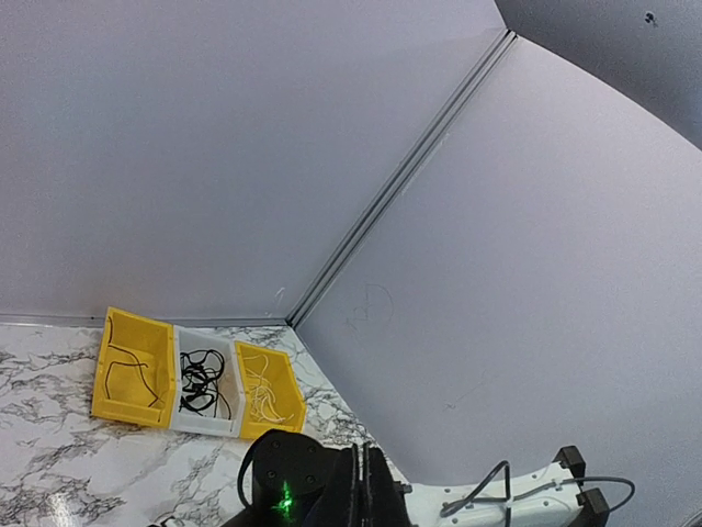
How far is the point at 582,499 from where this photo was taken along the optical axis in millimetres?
270

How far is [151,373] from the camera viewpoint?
556mm

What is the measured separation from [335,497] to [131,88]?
1.683 feet

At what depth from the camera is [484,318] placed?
741 millimetres

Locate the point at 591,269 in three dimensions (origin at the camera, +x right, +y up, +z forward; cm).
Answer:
(45.6, 0.3, 62.6)

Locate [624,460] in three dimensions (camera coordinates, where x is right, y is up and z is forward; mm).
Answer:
(528, -375, 536)

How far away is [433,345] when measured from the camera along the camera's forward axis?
79.6 centimetres

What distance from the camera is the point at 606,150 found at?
2.032 feet

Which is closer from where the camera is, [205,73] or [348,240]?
[205,73]

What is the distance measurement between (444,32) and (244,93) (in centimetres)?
43.7

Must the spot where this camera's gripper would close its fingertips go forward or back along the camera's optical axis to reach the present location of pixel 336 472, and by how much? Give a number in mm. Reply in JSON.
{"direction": "back", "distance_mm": 17}

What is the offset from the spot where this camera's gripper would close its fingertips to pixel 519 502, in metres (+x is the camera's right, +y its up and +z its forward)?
(0.151, -0.165, 0.187)

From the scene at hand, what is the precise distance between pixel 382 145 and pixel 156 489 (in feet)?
2.492

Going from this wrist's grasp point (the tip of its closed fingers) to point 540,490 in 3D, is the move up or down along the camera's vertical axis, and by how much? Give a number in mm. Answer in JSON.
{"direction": "down", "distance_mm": 161}

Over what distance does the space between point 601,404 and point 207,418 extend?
713mm

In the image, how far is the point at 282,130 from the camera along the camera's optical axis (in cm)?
58.7

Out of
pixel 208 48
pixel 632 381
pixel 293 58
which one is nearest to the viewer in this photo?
pixel 208 48

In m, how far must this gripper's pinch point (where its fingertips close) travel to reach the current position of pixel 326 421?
0.711

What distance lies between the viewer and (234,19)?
40.2 centimetres

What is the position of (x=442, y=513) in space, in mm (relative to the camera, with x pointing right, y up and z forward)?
(75, -216, 276)

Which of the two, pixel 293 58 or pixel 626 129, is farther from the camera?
pixel 626 129

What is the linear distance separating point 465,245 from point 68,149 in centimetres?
74.8

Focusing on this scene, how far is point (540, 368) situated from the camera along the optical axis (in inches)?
26.15

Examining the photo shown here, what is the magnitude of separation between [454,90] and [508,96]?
0.128 meters

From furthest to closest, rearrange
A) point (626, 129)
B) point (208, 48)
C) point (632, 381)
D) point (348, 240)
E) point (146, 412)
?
point (348, 240), point (626, 129), point (632, 381), point (146, 412), point (208, 48)

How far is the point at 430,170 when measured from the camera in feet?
2.760

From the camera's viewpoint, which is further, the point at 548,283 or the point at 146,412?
the point at 548,283
